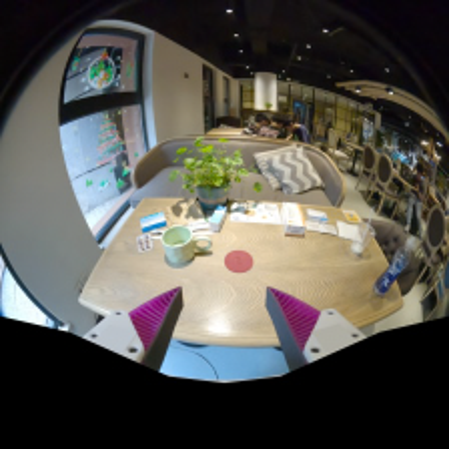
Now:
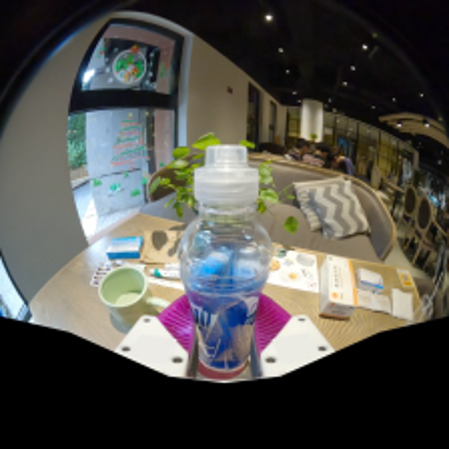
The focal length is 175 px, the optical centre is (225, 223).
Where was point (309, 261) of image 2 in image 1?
[273, 208]
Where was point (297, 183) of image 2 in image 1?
[256, 154]
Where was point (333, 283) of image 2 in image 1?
[288, 216]
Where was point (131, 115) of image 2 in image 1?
[107, 116]
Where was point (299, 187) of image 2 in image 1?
[258, 157]
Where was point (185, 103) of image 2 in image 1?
[150, 96]
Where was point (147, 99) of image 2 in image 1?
[118, 99]
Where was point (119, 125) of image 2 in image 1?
[99, 127]
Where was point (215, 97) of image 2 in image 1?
[174, 85]
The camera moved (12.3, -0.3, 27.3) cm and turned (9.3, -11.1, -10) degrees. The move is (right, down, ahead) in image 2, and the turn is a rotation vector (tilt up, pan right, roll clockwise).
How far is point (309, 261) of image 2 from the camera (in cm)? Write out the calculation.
In image 1: (273, 208)
Lens distortion: too large to triangulate
Estimated depth ≈ 44.5 cm
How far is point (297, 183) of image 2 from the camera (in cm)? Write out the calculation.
In image 1: (256, 154)
Lens distortion: too large to triangulate
Estimated depth ≈ 123.1 cm
